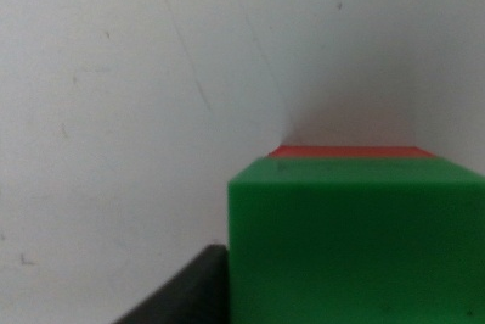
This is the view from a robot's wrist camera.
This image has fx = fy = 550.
To bring the fingertips to the green cube near (364, 256), the gripper must move 0.0 inches to the right, 0.6 inches up and 0.4 inches back.
